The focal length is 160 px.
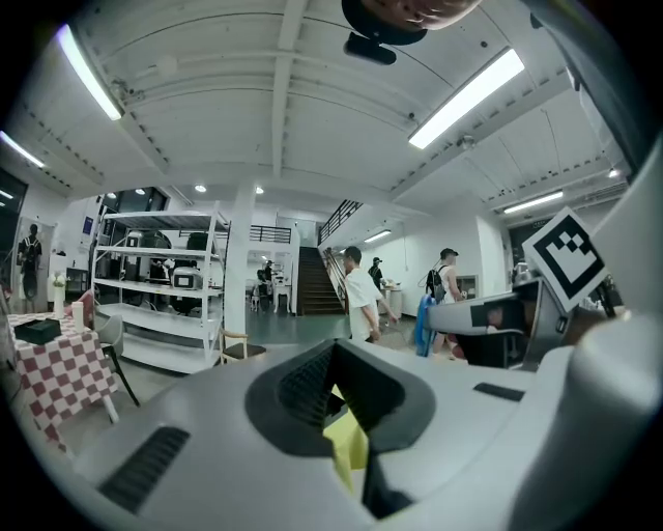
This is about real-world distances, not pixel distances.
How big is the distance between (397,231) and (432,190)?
1.759 metres

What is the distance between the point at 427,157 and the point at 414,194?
935mm

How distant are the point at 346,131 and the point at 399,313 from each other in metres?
3.658

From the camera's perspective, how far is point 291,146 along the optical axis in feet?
5.467

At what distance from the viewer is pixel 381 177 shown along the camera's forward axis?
223.2 centimetres

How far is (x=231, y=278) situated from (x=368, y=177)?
8.033 ft

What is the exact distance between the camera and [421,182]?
1.944m

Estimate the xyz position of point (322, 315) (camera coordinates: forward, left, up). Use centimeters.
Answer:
(369.5, 23.4, -126.1)

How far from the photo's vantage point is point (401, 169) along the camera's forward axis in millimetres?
1981

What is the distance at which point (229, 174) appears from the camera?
1794 millimetres

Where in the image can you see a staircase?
(317, 286)

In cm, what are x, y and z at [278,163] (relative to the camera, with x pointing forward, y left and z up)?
(173.7, 69.3, 129.4)

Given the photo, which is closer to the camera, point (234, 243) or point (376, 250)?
point (234, 243)

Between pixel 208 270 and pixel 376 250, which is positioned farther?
pixel 376 250

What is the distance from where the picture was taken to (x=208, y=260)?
1292 mm

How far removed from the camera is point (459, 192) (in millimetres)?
2231

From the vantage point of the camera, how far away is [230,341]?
5.318ft

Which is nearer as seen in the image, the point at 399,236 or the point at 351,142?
the point at 351,142
